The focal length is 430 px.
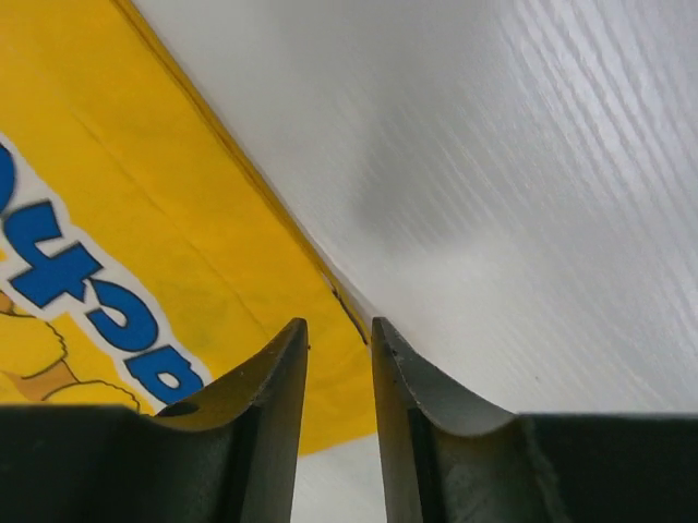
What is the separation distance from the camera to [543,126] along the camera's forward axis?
134 millimetres

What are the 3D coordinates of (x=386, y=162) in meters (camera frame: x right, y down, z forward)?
(0.013, -0.036, 0.150)

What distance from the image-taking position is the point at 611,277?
154mm

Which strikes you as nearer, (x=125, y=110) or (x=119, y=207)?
(x=125, y=110)

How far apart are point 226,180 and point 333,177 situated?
0.043m

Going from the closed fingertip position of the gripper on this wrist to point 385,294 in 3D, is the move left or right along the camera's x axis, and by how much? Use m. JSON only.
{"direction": "right", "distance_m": 0.019}

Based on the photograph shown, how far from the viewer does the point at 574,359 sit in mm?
176

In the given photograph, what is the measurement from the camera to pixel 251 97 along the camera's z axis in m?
0.149

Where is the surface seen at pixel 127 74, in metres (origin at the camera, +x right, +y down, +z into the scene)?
(-0.080, -0.069, 0.153)

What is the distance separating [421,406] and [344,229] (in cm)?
10.1

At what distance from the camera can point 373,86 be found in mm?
138

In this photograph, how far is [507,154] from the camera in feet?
0.460

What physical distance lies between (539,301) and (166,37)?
16.6 centimetres

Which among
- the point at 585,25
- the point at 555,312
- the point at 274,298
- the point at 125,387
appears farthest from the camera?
the point at 125,387

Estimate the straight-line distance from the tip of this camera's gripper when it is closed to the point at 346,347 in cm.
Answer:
5.3

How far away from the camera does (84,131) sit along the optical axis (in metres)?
0.169

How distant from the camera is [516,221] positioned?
151 mm

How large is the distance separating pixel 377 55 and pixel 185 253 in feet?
0.382

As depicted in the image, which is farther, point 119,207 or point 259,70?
point 119,207

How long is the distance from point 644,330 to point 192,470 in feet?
0.572

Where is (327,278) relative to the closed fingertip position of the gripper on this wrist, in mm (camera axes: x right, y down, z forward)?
(-5, -15, 32)

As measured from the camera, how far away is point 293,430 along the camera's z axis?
0.113 meters

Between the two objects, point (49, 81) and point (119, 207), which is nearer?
point (49, 81)

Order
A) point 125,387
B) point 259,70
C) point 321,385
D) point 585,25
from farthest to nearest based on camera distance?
point 125,387
point 321,385
point 259,70
point 585,25

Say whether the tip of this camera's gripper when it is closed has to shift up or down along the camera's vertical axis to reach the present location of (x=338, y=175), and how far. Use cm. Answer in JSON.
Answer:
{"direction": "up", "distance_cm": 5.3}

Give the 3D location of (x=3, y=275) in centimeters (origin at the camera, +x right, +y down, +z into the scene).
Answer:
(-18.4, 0.5, 22.5)

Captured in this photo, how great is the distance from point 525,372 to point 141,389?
0.213 meters
